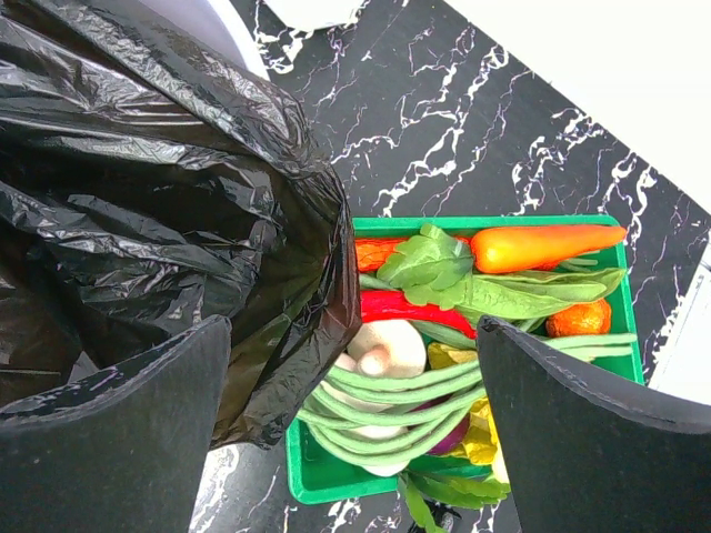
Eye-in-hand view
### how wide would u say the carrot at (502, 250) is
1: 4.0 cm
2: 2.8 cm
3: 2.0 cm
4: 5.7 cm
1

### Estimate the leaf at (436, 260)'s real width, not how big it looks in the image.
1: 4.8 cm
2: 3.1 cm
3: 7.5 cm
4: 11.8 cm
3

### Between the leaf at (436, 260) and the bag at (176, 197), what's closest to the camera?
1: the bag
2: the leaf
1

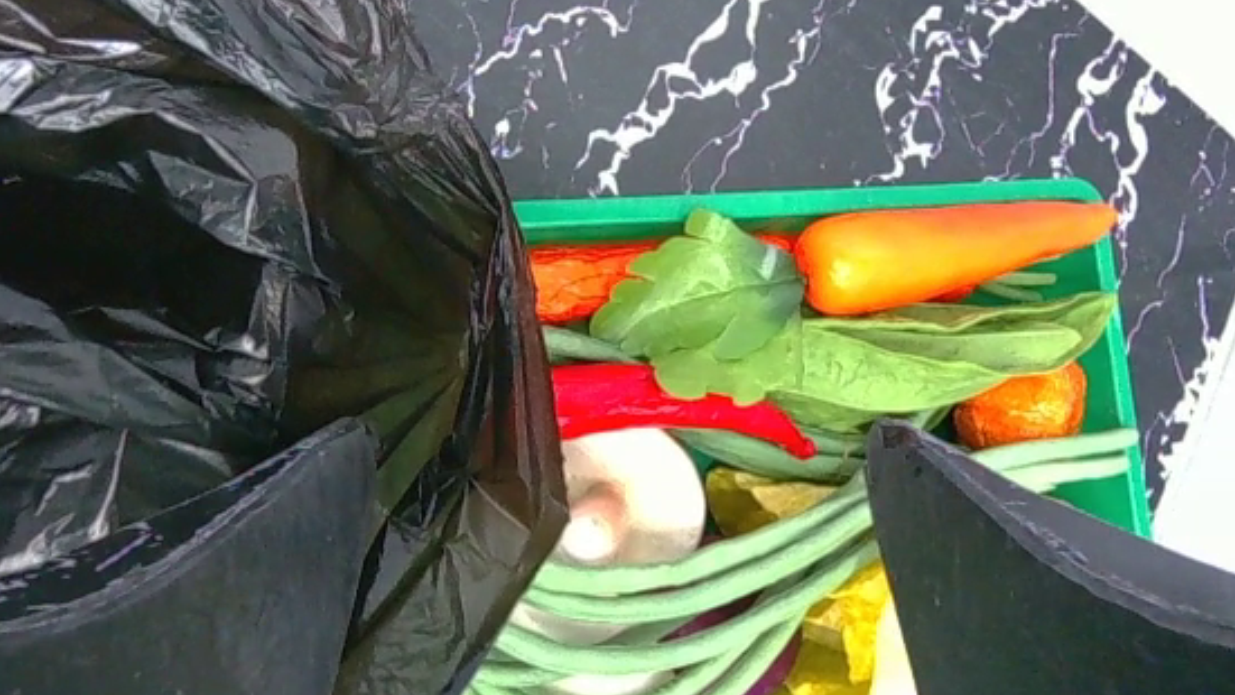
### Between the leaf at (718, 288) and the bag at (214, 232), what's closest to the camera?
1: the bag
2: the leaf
1

